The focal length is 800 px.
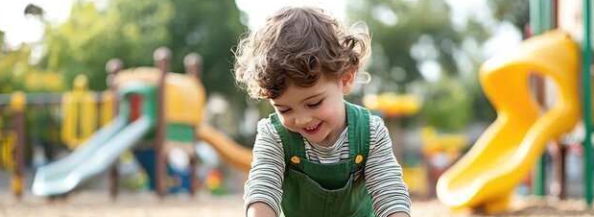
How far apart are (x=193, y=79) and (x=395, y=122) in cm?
765

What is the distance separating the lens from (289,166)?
8.76ft

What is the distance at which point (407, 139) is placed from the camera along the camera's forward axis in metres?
37.9

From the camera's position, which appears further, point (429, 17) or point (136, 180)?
point (429, 17)

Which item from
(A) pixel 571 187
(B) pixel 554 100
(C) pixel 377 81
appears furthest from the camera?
(C) pixel 377 81

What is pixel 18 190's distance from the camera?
38.9ft

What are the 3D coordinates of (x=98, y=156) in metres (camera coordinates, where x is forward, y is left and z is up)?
(11.16, 2.78, -0.68)

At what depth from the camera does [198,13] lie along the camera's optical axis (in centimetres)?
2494

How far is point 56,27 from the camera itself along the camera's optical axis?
23163 mm

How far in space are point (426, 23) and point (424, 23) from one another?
16 cm

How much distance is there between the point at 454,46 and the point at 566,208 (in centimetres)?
2796

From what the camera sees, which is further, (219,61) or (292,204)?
(219,61)

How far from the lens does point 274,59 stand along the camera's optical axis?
2.37 m

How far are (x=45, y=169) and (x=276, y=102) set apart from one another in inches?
374

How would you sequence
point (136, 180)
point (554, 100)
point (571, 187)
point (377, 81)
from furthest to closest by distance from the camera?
point (377, 81) → point (571, 187) → point (136, 180) → point (554, 100)

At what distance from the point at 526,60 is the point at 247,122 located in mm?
23735

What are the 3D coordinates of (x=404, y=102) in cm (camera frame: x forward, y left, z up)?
(1773, -239, 14)

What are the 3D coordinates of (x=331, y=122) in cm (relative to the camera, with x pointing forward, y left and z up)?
(249, -11, -4)

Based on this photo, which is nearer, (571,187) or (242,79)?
(242,79)

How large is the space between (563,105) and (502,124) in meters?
0.81

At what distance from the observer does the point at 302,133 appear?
2.52 m

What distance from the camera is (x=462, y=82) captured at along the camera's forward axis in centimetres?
3675

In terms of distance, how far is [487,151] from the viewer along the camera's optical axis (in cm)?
819
